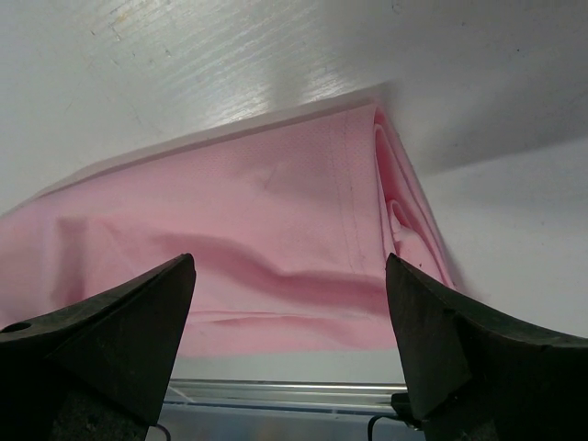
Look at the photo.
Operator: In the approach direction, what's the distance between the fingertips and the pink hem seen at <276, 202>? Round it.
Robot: Still 5 cm.
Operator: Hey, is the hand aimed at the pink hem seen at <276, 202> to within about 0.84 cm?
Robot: no
